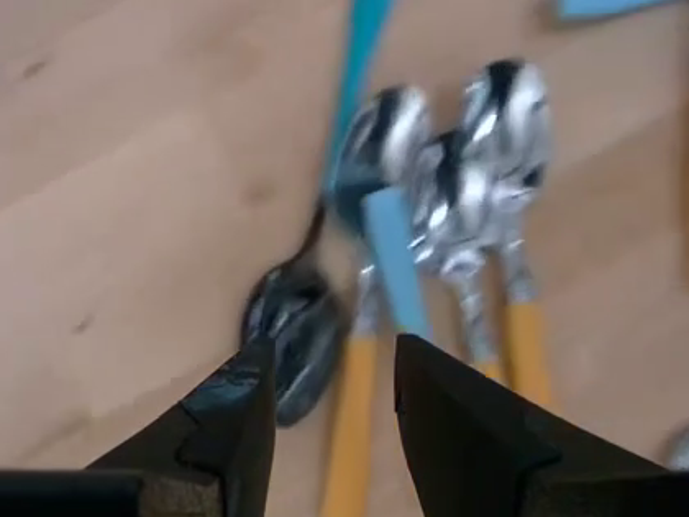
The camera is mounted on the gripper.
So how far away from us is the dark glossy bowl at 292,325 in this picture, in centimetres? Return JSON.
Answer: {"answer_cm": 20.7}
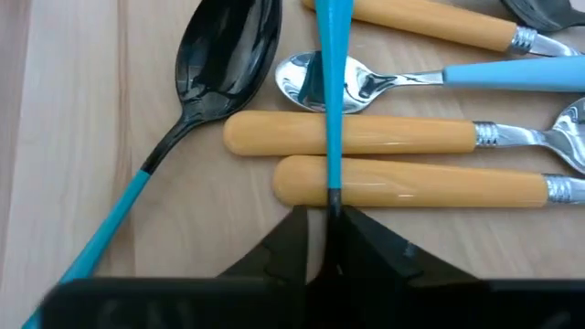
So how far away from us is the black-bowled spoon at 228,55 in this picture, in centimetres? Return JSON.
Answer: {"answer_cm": 10.2}
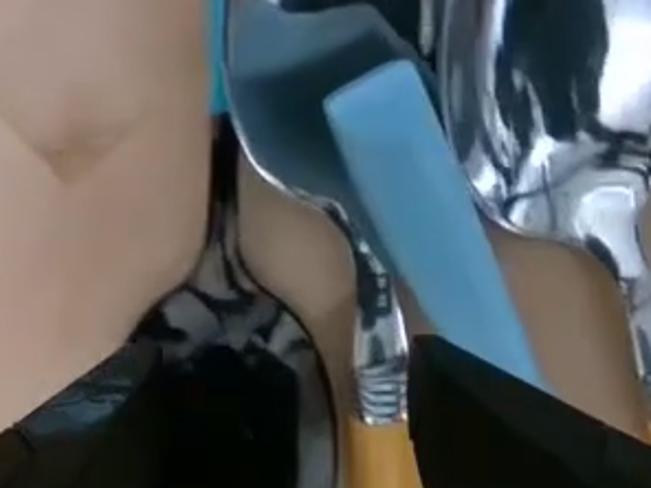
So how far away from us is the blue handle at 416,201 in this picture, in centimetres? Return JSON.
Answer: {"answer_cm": 11.4}
